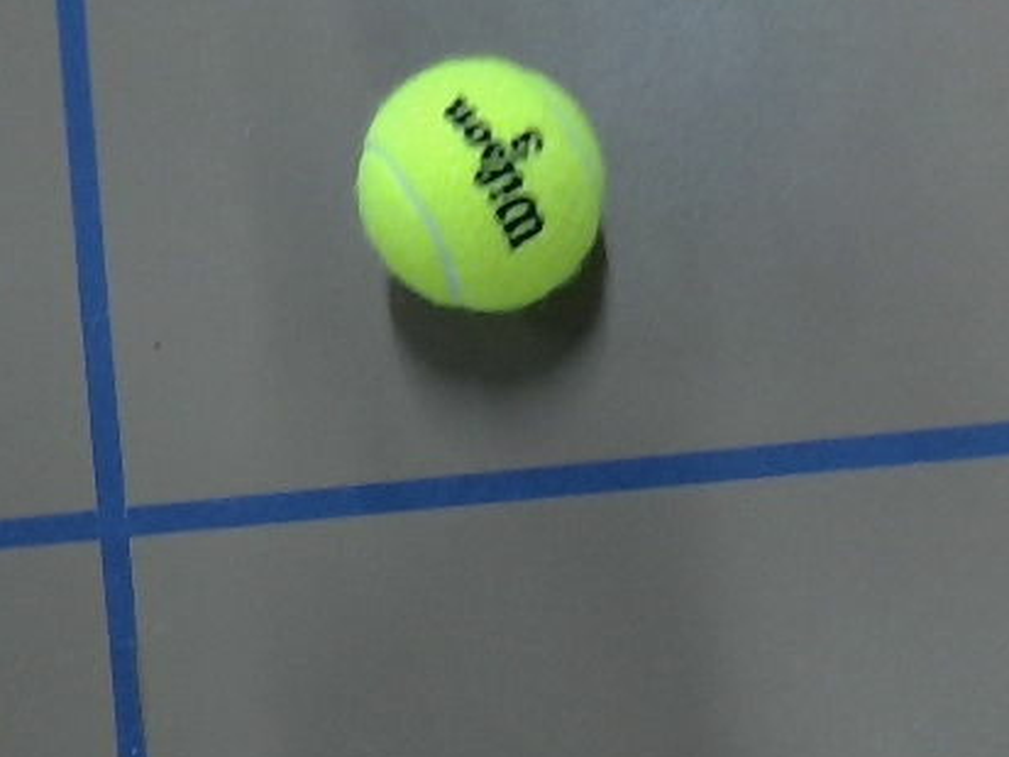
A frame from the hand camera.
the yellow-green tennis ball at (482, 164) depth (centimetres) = 31
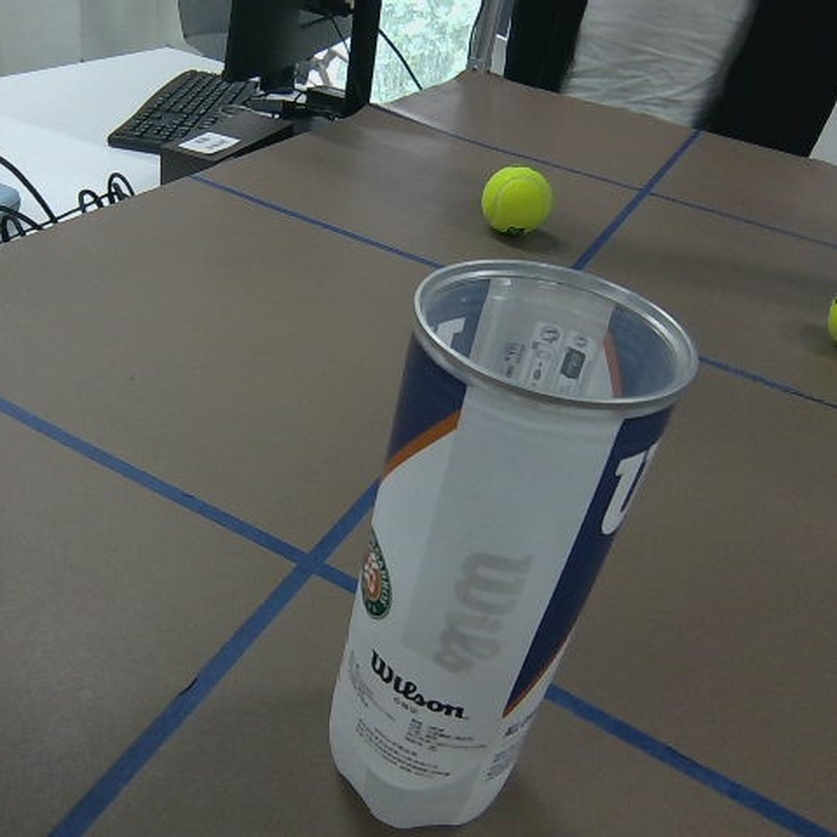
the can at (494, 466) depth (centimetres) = 21
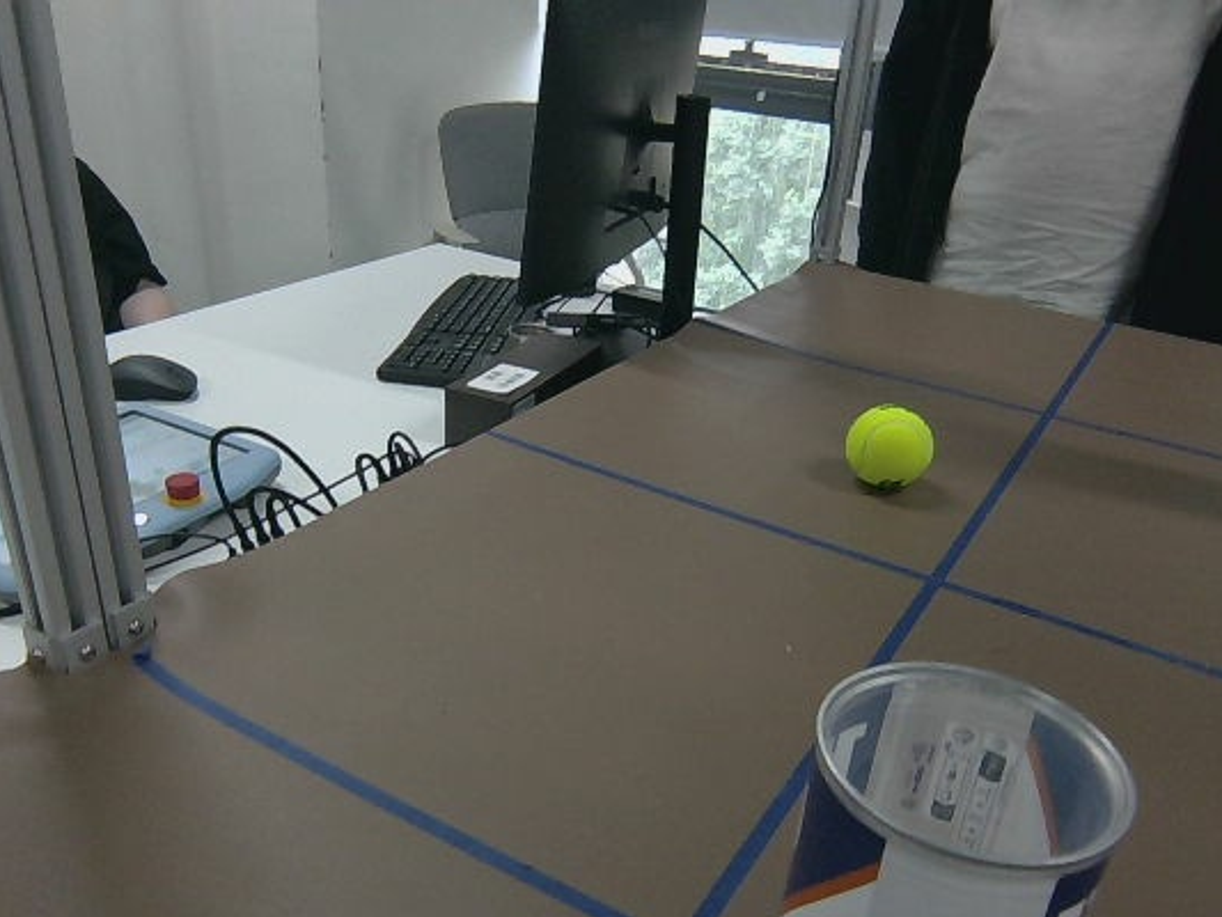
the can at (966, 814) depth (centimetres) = 30
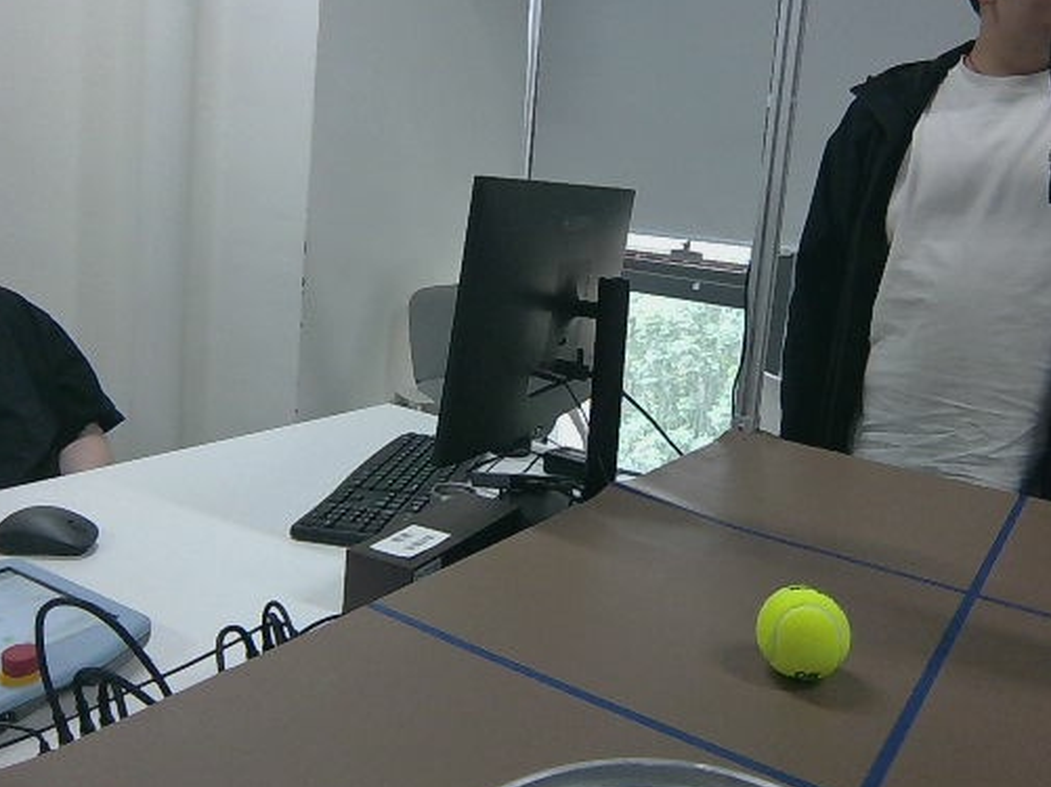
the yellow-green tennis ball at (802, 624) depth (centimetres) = 72
